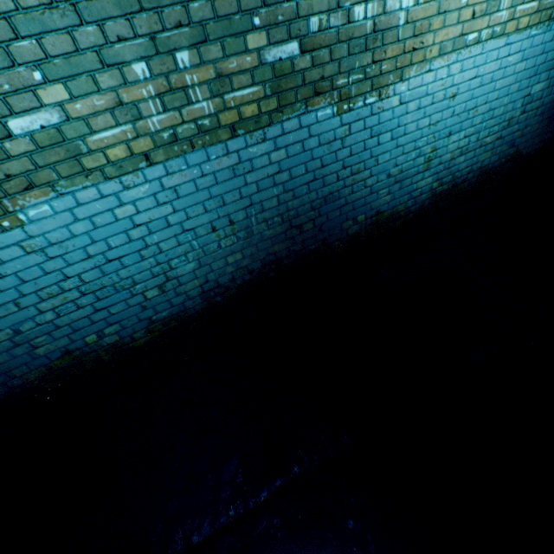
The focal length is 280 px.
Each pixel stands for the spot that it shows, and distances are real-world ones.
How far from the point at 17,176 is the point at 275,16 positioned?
6.19ft

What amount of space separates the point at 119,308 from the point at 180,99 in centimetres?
172

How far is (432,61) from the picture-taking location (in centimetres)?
241

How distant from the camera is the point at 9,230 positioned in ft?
5.93

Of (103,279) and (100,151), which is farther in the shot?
(103,279)

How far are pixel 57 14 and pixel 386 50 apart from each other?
2179 mm

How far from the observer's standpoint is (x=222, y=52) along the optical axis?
1.76m

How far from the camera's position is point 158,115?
5.93ft

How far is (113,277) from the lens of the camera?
2248 millimetres

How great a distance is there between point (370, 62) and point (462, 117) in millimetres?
1378

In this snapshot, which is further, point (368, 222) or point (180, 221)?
point (368, 222)

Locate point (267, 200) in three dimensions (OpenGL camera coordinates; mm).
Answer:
(-88, 680, -2459)

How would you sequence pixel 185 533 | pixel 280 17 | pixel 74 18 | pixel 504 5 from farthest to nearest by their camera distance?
pixel 504 5 → pixel 185 533 → pixel 280 17 → pixel 74 18

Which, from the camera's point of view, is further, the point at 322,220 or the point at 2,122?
the point at 322,220

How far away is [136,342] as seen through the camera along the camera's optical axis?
265 cm

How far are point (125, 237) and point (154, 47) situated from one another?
1241 mm

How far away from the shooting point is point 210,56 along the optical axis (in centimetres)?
175

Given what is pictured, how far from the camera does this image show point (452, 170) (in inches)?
127

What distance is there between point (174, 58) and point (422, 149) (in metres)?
2.46

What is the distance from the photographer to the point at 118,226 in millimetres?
2064

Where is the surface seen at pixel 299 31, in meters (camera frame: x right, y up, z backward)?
(0.16, 1.66, -1.88)

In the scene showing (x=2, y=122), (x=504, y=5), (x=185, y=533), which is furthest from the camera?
(x=504, y=5)

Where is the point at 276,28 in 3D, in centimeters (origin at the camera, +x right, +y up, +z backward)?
(0, 162, -181)
